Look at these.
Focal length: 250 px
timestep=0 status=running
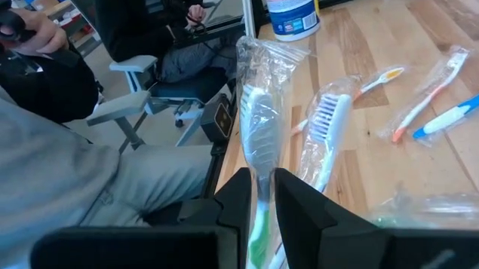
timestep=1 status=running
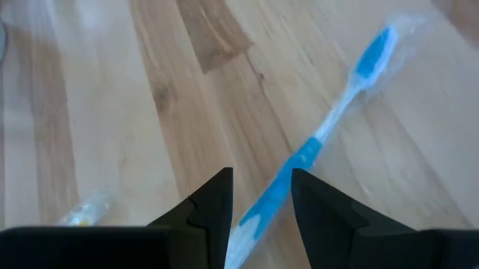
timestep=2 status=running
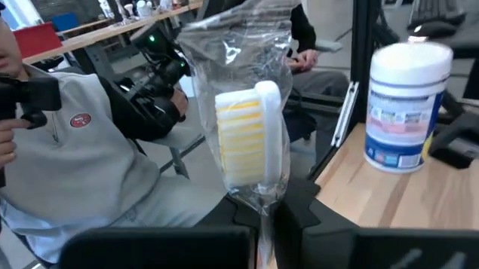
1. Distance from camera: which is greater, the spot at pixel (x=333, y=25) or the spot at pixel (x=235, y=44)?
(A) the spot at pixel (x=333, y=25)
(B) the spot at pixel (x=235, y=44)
A
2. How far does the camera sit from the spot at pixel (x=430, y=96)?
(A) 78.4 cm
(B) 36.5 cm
B
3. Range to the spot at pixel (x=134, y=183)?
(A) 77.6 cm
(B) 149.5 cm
A
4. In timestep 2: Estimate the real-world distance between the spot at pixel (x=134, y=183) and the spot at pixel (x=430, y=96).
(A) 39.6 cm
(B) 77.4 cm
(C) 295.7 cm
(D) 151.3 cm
B
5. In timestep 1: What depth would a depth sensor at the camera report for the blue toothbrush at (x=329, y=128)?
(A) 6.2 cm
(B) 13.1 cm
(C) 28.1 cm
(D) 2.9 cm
B
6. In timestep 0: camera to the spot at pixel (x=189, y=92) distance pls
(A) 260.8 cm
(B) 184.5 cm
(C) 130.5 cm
C
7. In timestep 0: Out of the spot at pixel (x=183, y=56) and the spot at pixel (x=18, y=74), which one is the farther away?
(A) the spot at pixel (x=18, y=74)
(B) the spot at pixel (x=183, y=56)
B
